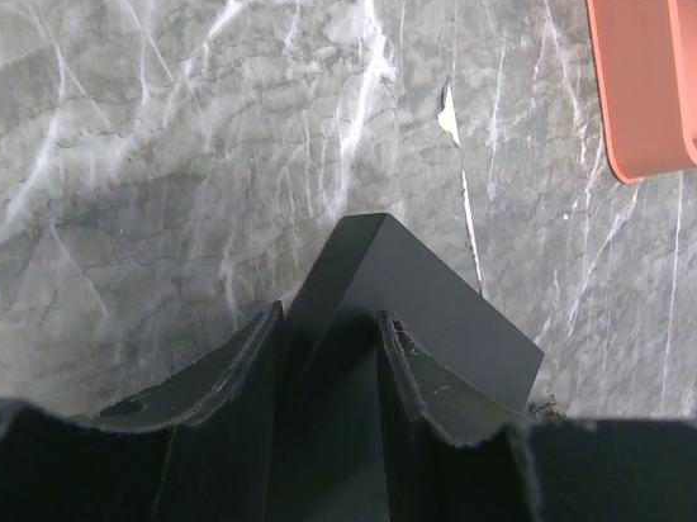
Where along the depth axis is the spot at column 407, row 466, counting from the camera? Answer: 7.6 centimetres
Where along the depth axis is the spot at column 189, row 449, counting from the camera? Answer: 6.4 centimetres
Where along the depth axis is the spot at column 309, row 218, counting from the camera? Answer: 16.8 centimetres
Where along the depth axis is the spot at column 605, row 283, counting from the camera? Answer: 27.1 centimetres
Where along the depth axis is the spot at column 631, row 155, counting from the camera? Answer: 26.3 centimetres
Where along the depth axis is the spot at column 526, row 213, counting from the camera? Answer: 23.2 centimetres
What's the depth to the spot at column 14, row 141? Answer: 12.2 centimetres
